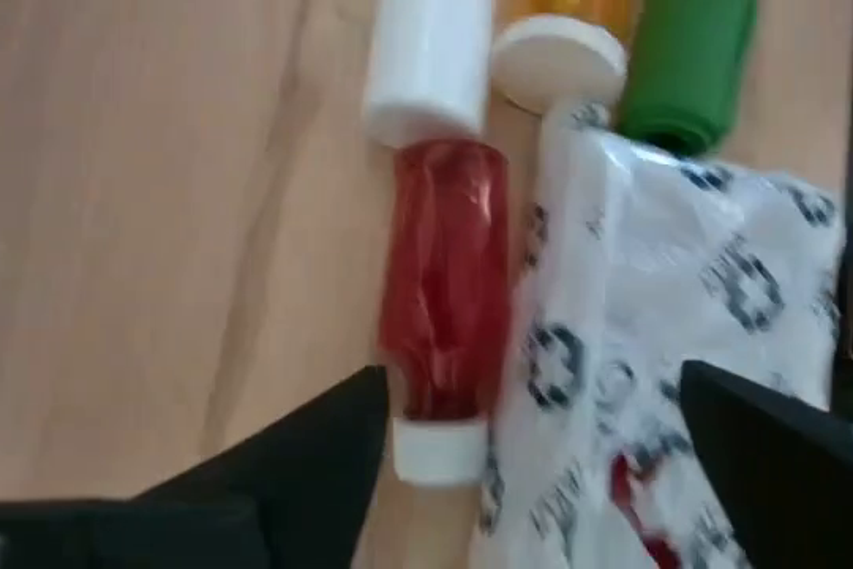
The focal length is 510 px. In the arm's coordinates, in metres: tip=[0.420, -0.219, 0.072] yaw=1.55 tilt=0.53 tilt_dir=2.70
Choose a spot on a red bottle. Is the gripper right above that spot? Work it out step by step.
Red bottle: pixel (444, 310)
Where the gripper would land: (478, 372)
Gap right in the image ≈ -0.010 m
Gap up in the image ≈ 0.019 m
Image right, in the arm's axes = (cos(yaw), sin(yaw)) = (cos(1.55), sin(1.55)) = (0.021, 1.000)
Image up, in the arm's axes = (-sin(yaw), cos(yaw)) = (-1.000, 0.021)
Move = gap right × image right + gap up × image up = -0.010 × (0.021, 1.000) + 0.019 × (-1.000, 0.021) = (-0.019, -0.010) m
Target = tip + move = (0.420, -0.219) + (-0.019, -0.010) = (0.401, -0.229) m
Length of the move = √((-0.019)² + (-0.010)²) = 0.021 m
Lined up (within 0.02 m)? 0.021 ≥ 0.02, so no
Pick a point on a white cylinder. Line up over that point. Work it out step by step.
White cylinder: pixel (427, 79)
Where the gripper would land: (478, 372)
Gap right in the image ≈ -0.018 m
Gap up in the image ≈ 0.088 m
Image right, in the arm's axes = (cos(yaw), sin(yaw)) = (cos(1.55), sin(1.55)) = (0.021, 1.000)
Image up, in the arm's axes = (-sin(yaw), cos(yaw)) = (-1.000, 0.021)
Move = gap right × image right + gap up × image up = -0.018 × (0.021, 1.000) + 0.088 × (-1.000, 0.021) = (-0.088, -0.016) m
Target = tip + move = (0.420, -0.219) + (-0.088, -0.016) = (0.332, -0.235) m
Length of the move = √((-0.088)² + (-0.016)²) = 0.089 m
Lined up before moving (within 0.02 m)? 0.089 ≥ 0.02, so no
